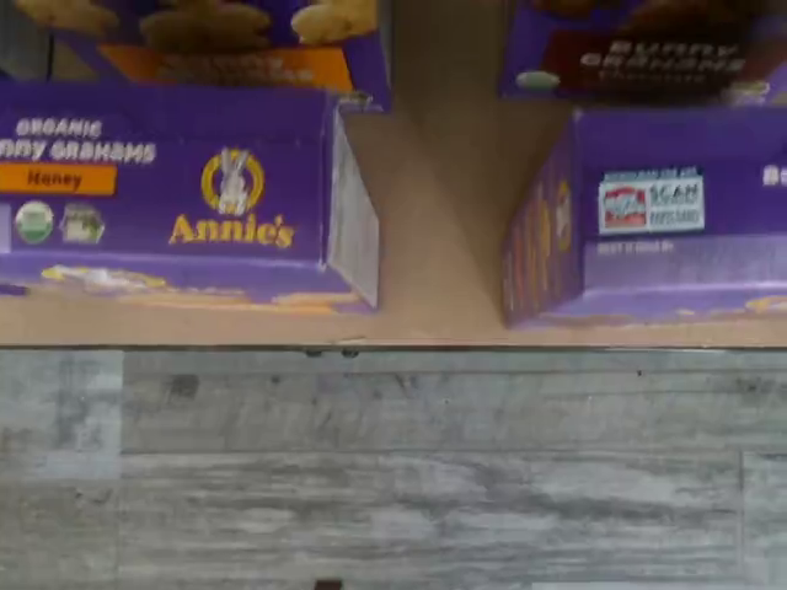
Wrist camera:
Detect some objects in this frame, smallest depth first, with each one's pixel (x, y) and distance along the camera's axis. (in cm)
1. purple cracker box: [643, 215]; 18.3 cm
2. purple cracker box: [181, 196]; 18.8 cm
3. purple cracker box: [342, 47]; 31.0 cm
4. purple cracker box: [728, 51]; 31.8 cm

